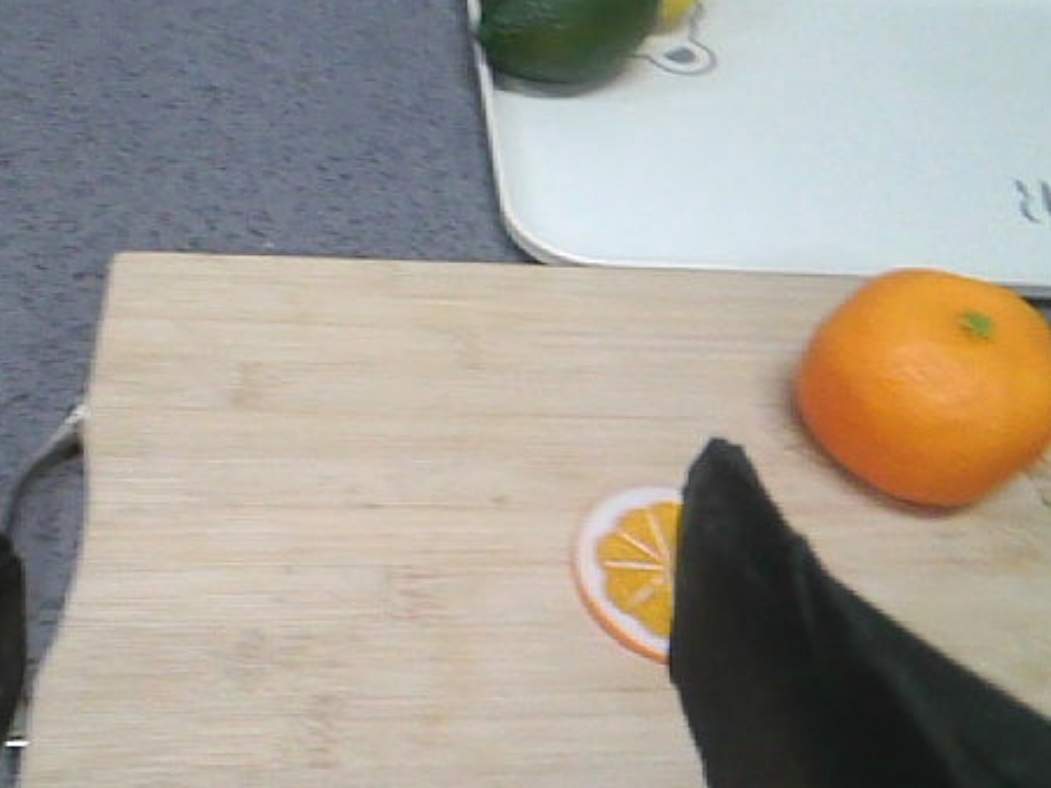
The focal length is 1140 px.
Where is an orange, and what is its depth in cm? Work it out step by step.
Location: (931, 387)
Endpoints: (849, 473), (1022, 300)
Size in the image = √((1022 - 849)² + (473 - 300)²) = 245 px
Physical size ≈ 7.2 cm
Depth = focal length × physical size / size in the image = 1140 × 7.2 / 245 = 33.5 cm
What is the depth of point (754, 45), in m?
0.575
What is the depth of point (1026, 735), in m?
0.072
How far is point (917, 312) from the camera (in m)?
0.342
